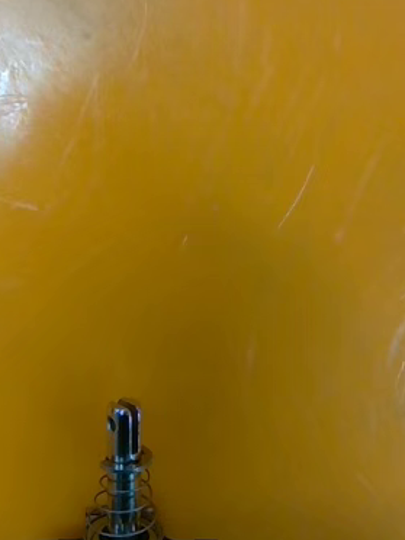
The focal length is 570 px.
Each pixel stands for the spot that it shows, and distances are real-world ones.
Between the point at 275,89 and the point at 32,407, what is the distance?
2.66 inches

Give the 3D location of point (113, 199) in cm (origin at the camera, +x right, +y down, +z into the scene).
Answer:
(-1.5, -1.2, 9.3)

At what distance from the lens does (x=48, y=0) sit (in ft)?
0.283

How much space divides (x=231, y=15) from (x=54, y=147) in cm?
3.5

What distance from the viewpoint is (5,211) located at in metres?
0.090

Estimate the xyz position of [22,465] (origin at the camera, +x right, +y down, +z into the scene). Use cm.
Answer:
(-3.2, 3.5, 9.8)

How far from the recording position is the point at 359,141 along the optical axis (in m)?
0.100

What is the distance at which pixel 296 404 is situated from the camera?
0.106 m

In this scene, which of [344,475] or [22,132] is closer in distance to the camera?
[22,132]

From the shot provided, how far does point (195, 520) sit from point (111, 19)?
0.292 feet

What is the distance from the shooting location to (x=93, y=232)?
94 millimetres

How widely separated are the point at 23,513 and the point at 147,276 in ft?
0.162

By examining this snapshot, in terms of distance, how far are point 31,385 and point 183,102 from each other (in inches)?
2.13

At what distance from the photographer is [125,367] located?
9.9cm

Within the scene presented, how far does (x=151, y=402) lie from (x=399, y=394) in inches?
1.82

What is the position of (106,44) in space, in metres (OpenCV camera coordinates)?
(-0.015, -0.035, 0.089)

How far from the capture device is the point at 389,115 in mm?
100

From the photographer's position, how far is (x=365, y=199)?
102 mm

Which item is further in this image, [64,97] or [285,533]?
[285,533]

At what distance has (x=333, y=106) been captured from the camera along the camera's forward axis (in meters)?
0.098
